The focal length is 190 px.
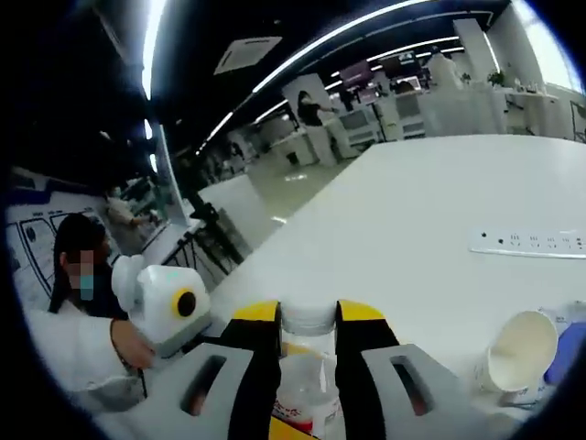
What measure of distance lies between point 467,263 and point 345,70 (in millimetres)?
3540

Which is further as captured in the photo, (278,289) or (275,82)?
(275,82)

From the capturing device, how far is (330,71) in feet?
12.226

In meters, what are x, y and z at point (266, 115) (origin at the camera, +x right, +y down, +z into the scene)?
(-0.993, -2.636, 4.688)

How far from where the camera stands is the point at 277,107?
4.549m

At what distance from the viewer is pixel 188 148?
4.165 m

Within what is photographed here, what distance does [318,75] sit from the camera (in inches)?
152.47

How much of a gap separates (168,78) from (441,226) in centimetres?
351.5

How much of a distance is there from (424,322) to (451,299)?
0.047 metres

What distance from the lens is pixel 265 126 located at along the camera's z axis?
481.1 cm

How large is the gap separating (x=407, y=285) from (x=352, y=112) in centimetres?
271.1

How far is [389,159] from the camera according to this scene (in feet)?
2.067

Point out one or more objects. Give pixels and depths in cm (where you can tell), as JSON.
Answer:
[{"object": "table", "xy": [412, 211], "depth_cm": 34.8}, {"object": "white power strip", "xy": [531, 243]}, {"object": "label", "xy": [298, 403]}, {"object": "paper cup", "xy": [522, 353]}]

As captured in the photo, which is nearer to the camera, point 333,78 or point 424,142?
point 424,142

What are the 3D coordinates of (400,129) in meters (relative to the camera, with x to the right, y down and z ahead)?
(1.112, -0.968, 1.881)

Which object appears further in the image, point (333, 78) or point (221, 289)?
point (333, 78)

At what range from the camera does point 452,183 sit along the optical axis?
0.348 meters

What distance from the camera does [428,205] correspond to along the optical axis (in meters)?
0.334
